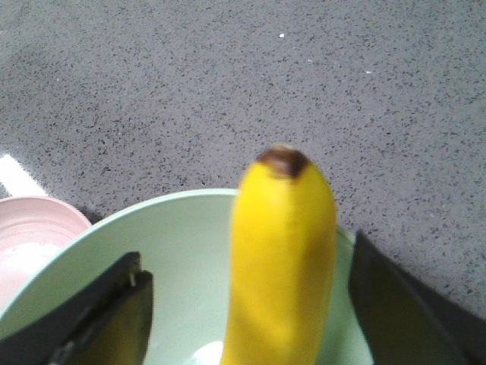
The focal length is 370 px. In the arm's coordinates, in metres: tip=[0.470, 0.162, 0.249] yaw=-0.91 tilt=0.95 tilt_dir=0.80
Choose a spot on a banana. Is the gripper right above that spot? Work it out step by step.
Banana: pixel (285, 259)
Where the gripper would land: (250, 277)
Offset right in the image ≈ 0.011 m
Offset up in the image ≈ 0.003 m
Image right, in the arm's axes = (cos(yaw), sin(yaw)) = (cos(-0.91), sin(-0.91)) = (0.614, -0.790)
Image up, in the arm's axes = (-sin(yaw), cos(yaw)) = (0.790, 0.614)
Move = offset right × image right + offset up × image up = 0.011 × (0.614, -0.790) + 0.003 × (0.790, 0.614) = (0.009, -0.007) m
Goal = tip + move = (0.470, 0.162) + (0.009, -0.007) = (0.479, 0.155) m
Distance to move = √(0.009² + (-0.007)²) = 0.011 m
Lined up (within 0.02 m)? 0.011 < 0.02, so yes
